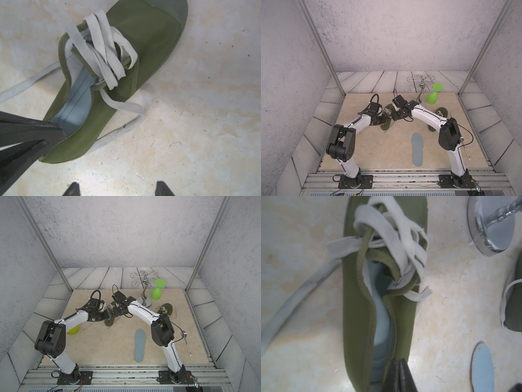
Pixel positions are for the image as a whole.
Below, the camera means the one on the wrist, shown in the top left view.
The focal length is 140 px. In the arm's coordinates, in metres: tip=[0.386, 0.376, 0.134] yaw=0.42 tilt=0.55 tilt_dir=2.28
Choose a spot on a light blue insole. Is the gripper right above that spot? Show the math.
Light blue insole: pixel (75, 105)
Going straight down, the gripper lands at: (132, 143)
Offset right in the picture ≈ -0.057 m
Offset up in the picture ≈ 0.051 m
Picture right, in the arm's axes = (cos(yaw), sin(yaw)) = (cos(0.42), sin(0.42)) = (0.913, 0.408)
Picture up, in the arm's axes = (-sin(yaw), cos(yaw)) = (-0.408, 0.913)
Move = offset right × picture right + offset up × picture up = -0.057 × (0.913, 0.408) + 0.051 × (-0.408, 0.913) = (-0.073, 0.023) m
Target = tip + move = (0.386, 0.376) + (-0.073, 0.023) = (0.313, 0.399) m
Length of the move = √((-0.073)² + 0.023²) = 0.077 m
Lined up (within 0.02 m)? 0.077 ≥ 0.02, so no
